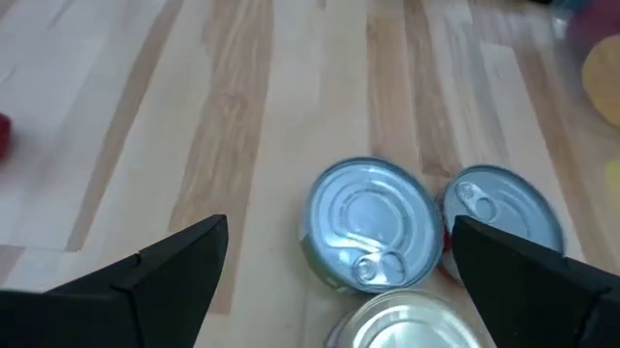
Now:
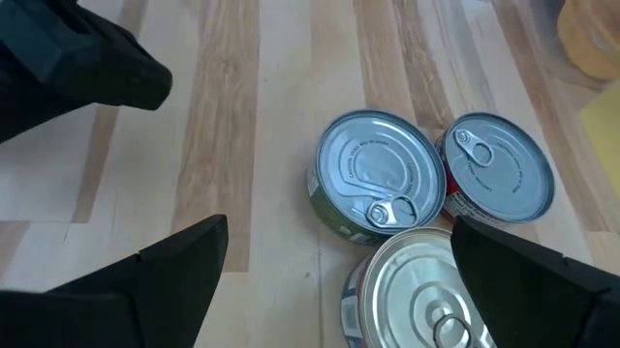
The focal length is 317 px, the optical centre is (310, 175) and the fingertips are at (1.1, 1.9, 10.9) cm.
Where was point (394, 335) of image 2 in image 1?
out of view
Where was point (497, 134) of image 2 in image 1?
[505, 189]
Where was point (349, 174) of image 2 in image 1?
[339, 223]
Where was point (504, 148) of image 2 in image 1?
[511, 204]
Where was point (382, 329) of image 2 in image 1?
out of view
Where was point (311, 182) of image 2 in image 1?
[301, 227]
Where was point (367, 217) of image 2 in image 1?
[352, 272]
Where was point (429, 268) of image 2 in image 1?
[412, 334]
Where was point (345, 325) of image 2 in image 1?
out of view
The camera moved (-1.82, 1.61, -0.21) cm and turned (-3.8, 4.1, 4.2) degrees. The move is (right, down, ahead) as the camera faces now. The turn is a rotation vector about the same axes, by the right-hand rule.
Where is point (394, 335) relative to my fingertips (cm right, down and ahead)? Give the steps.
Same point in image 1: out of view, so can't triangulate
Depth by eye ~ 14.8 cm
Right of the camera ~ 4.0 cm
Down from the camera ~ 7.6 cm
From the fingertips = (right, down, depth) - fingertips = (4.0, 7.6, 14.8) - (1.1, 1.9, 10.9) = (2.9, 5.7, 3.9) cm
Would closing now pinch that exact spot? no
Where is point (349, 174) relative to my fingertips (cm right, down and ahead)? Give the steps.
Same point in image 1: (339, 223)
Lens distortion: small
Corrected for the turn = (339, 223) rotated by (3.8, -4.1, -4.2) degrees = (319, 200)
Disparity in x = 319 - 349 = -30 px
Pixels from centre = 319 - 310 = 9 px
Depth = (focal length * move right - pixels from centre * move ahead) / disparity = (317 * (-1.82) - 9 * (-0.21)) / (-30) = (-576.94 - (-1.89)) / (-30) = -575.05 / (-30) = 19.2 cm
Right of the camera = (x - centre x) * depth / focal length = (349 - 310) * 19.2 / 317 = 2.4 cm
Down from the camera = (y - centre y) * depth / focal length = (174 - 175) * 19.2 / 317 = -0.1 cm
From the fingertips = (right, down, depth) - fingertips = (2.4, -0.1, 19.2) - (1.1, 1.9, 10.9) = (1.3, -2.0, 8.3) cm
Would closing now pinch that exact spot? no
